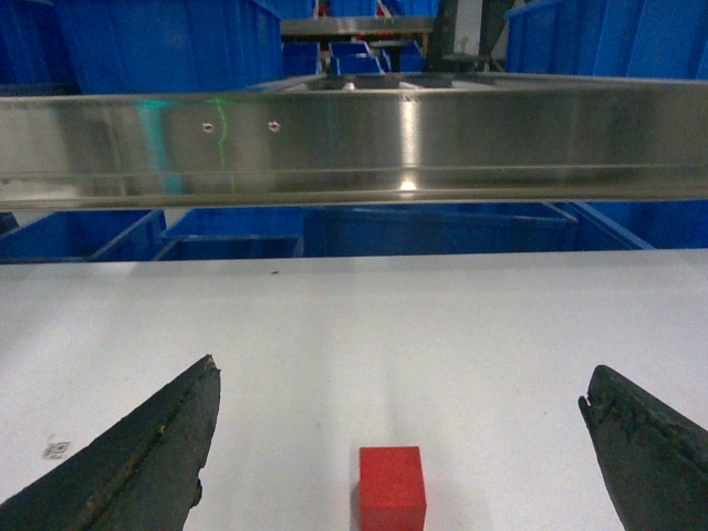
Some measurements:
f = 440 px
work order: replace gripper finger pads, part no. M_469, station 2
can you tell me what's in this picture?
a gripper's two dark fingers reach over a white table towards a red block, with a shiny metal beam and blue bins behind.
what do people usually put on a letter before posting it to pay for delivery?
a postage stamp
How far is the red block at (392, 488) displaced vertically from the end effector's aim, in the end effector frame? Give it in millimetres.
143 down
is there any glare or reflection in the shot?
yes, a bright reflection on the metal beam
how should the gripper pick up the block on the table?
close gently on its two sides
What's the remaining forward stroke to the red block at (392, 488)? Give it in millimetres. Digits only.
68
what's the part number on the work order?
M_469
